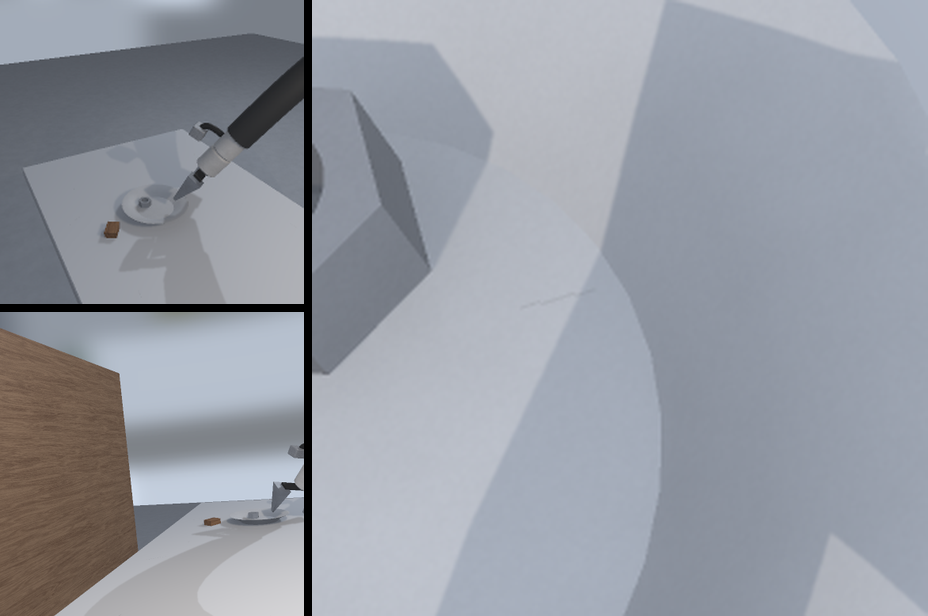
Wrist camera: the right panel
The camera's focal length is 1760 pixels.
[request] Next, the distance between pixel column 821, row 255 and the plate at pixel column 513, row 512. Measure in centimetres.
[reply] around 3.9 cm
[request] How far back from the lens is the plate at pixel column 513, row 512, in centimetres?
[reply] around 17.2 cm
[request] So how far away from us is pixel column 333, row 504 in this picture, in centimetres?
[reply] around 17.8 cm
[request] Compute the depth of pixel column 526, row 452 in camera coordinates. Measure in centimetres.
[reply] around 17.4 cm
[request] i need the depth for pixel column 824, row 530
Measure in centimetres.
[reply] around 15.2 cm
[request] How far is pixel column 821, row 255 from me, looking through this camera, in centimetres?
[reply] around 16.5 cm
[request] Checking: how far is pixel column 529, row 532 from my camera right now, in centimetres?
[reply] around 17.0 cm
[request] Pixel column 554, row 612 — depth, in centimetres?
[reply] around 16.6 cm
